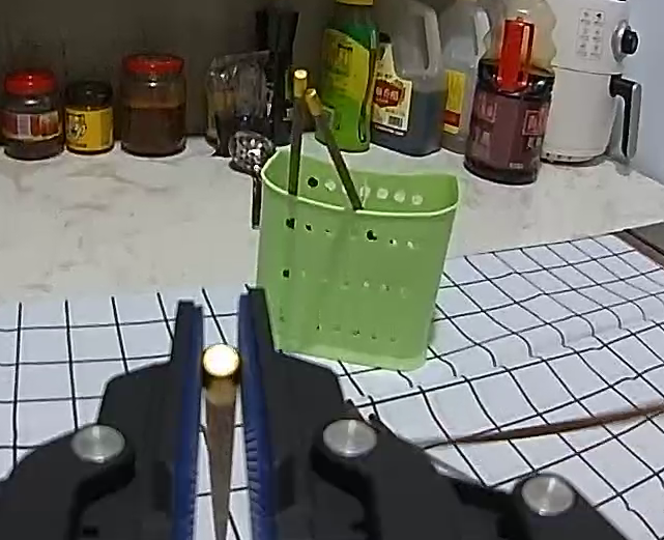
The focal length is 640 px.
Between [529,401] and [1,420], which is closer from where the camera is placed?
[1,420]

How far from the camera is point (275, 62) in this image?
0.86 meters

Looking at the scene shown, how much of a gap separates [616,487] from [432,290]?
0.20 metres

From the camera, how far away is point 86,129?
2.607 ft

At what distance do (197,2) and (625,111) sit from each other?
0.68 m

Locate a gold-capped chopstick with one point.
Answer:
(219,361)

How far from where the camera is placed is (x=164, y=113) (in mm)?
808

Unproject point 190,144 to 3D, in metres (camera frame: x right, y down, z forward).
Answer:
(-0.203, -0.179, 0.889)

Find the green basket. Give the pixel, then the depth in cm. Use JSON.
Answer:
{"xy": [356, 271], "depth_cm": 45.6}

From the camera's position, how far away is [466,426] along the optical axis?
1.433 feet

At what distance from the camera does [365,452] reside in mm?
83

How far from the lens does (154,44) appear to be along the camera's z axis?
0.83 meters

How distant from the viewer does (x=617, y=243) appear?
0.74m

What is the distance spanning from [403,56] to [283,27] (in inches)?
7.30

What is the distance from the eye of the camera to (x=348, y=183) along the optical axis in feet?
1.40

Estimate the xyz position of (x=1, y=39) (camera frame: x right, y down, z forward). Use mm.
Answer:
(-442, -304, 736)

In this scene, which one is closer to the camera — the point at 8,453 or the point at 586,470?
the point at 8,453

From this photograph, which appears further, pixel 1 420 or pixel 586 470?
pixel 586 470

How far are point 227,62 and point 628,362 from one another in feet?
2.07
